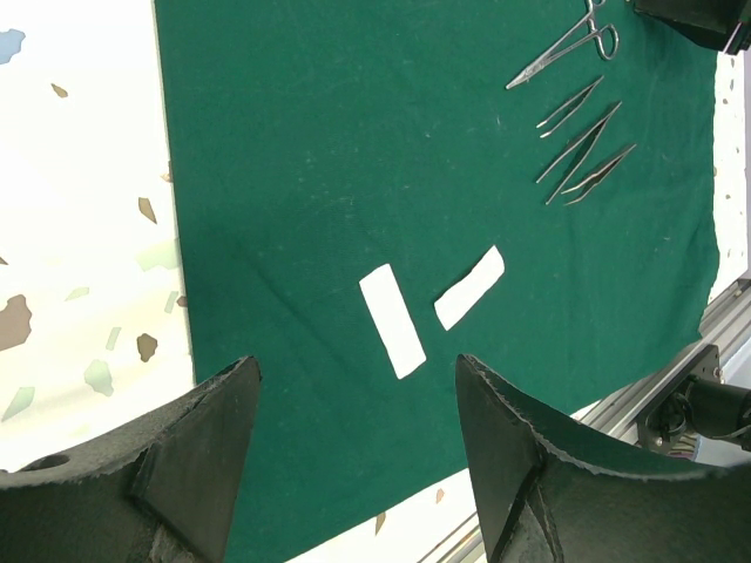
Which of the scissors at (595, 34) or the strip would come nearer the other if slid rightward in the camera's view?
the strip
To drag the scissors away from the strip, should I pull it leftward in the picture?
no
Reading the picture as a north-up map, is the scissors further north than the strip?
yes
